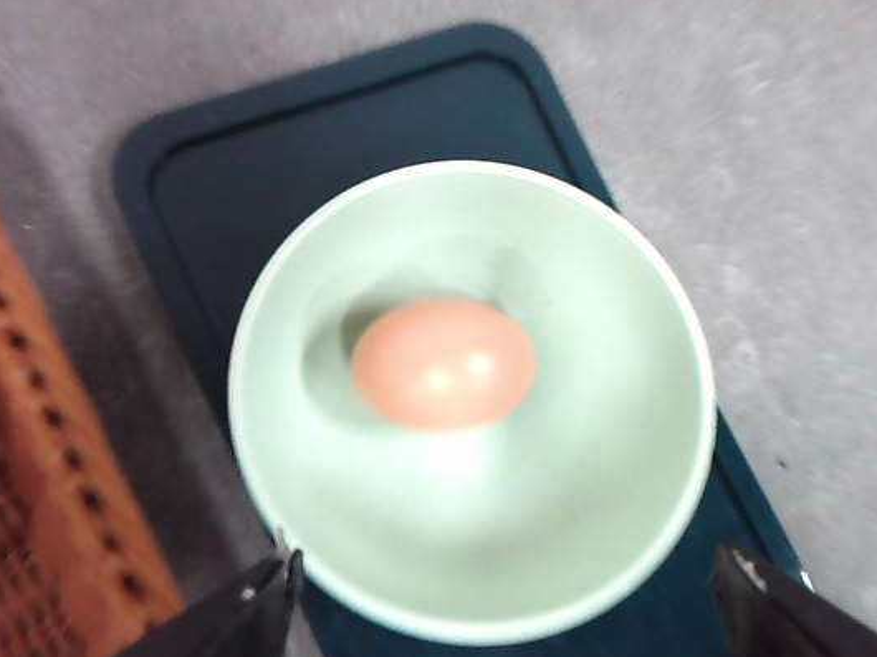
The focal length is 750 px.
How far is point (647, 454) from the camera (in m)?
0.236
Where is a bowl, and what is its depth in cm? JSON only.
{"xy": [497, 533], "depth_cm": 24.7}
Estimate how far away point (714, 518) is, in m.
0.282
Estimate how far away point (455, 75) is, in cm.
29.3
